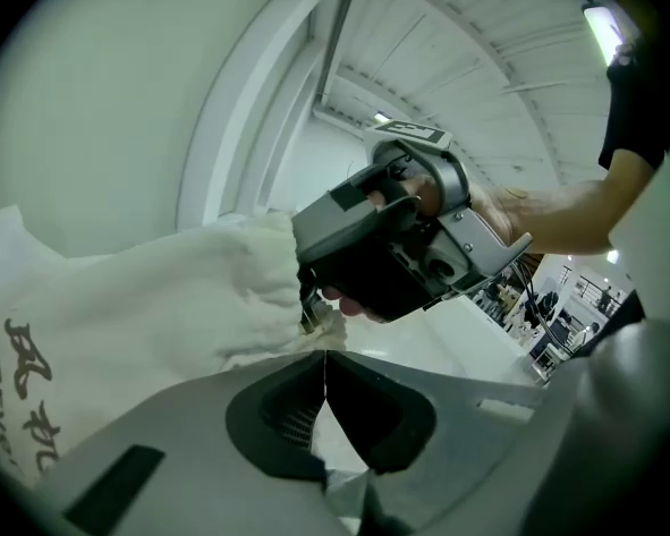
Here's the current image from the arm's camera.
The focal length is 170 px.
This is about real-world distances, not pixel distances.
(1) How much distance lies between the spot at pixel column 293, row 201 and the spot at pixel column 342, row 126, point to point?
Solution: The segment joining the spot at pixel column 293, row 201 and the spot at pixel column 342, row 126 has a length of 2.02 m.
(2) Give the depth of the spot at pixel column 209, row 133 relative to the camera.
Solution: The range from the camera to the spot at pixel column 209, row 133 is 0.59 m.
(3) Say whether the spot at pixel column 293, row 201 sits closer to the lens than the spot at pixel column 384, row 340 does.
Solution: No
